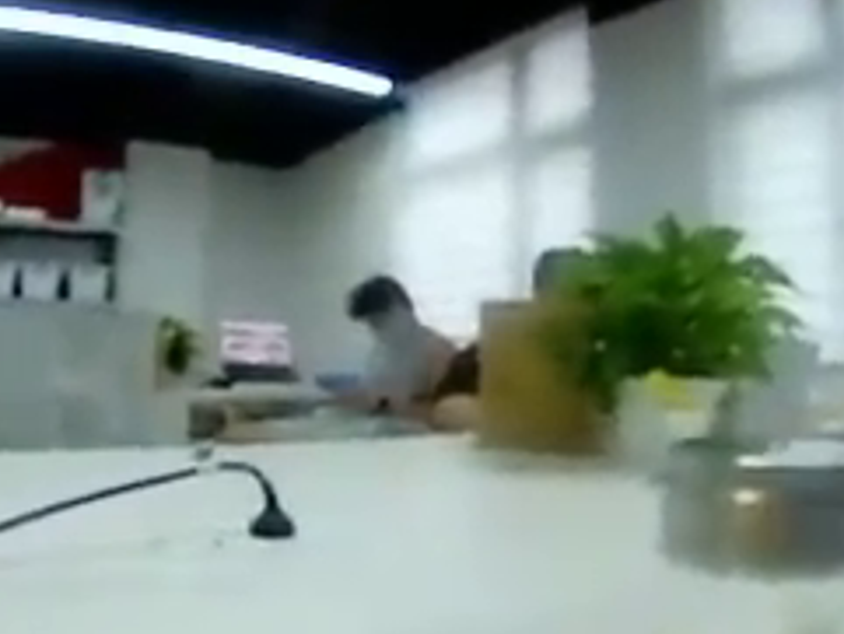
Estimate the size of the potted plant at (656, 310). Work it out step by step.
Real size ≈ 28.9 cm
Edge pixels: (593, 243), (727, 386)
Apparent size = √((727 − 593)² + (386 − 243)²) = 196 px
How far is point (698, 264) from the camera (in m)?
0.989
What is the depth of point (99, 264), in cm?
476.3
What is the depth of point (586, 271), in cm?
103.3
